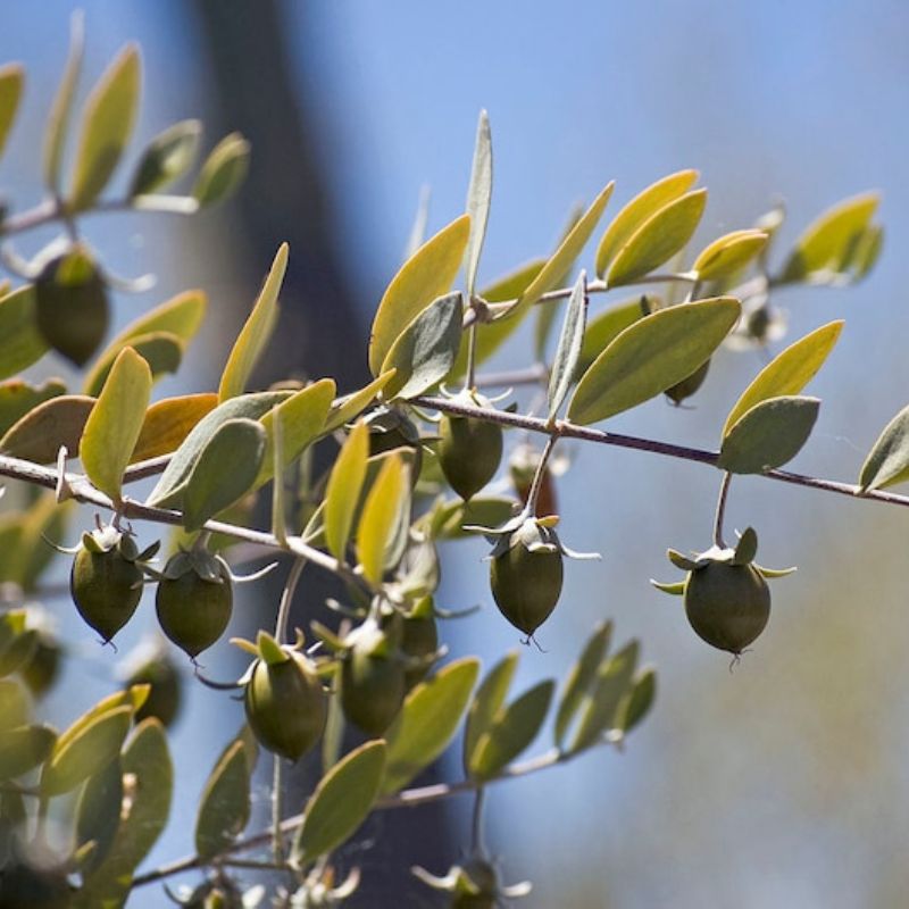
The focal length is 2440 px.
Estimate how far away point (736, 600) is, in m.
0.364
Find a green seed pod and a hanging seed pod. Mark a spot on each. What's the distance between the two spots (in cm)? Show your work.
Green seed pod: at (72, 305), depth ≈ 45.8 cm
Hanging seed pod: at (284, 700), depth ≈ 36.4 cm
Gap in the image plane ≈ 8.0 cm
Depth gap = 45.8 - 36.4 = 9.4 cm
Total distance = √(gap in the image plane² + depth gap²) = √(8.0² + 9.4²) = 12.3 cm
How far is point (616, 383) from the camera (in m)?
0.365
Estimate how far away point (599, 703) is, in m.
0.493
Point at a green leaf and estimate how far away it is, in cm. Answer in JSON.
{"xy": [480, 199], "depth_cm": 38.4}
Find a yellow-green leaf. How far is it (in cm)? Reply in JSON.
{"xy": [652, 358], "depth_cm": 36.3}
